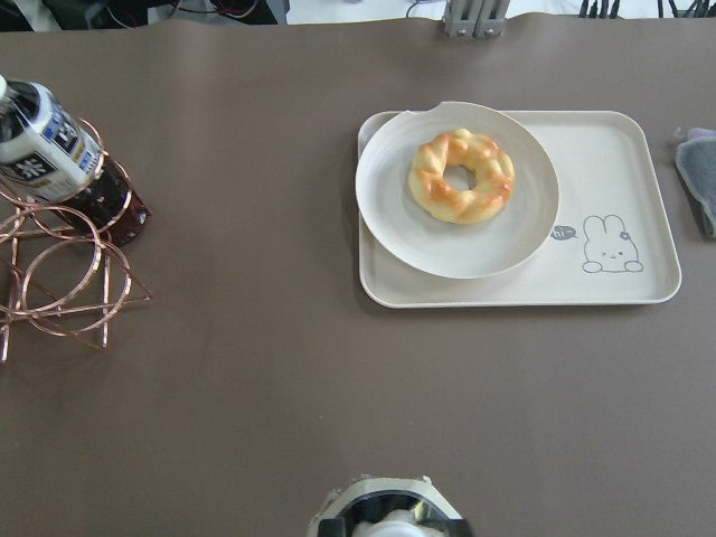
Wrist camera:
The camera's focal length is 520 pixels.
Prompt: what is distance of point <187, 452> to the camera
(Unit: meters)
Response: 0.437 m

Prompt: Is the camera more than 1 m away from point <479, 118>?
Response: no

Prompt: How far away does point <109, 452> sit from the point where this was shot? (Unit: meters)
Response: 0.435 m

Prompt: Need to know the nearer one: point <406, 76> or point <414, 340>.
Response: point <414, 340>

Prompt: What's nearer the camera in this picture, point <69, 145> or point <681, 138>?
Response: point <69, 145>

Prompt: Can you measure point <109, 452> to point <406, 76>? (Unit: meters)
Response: 0.484 m

